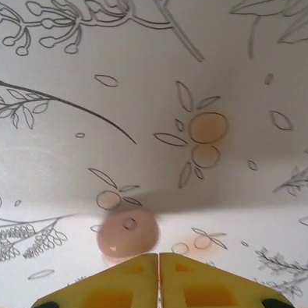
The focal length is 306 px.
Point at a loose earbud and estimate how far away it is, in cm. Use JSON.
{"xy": [129, 235], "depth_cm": 11.1}
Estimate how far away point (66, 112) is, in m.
0.094
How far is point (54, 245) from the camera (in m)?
0.114
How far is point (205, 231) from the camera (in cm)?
11.6
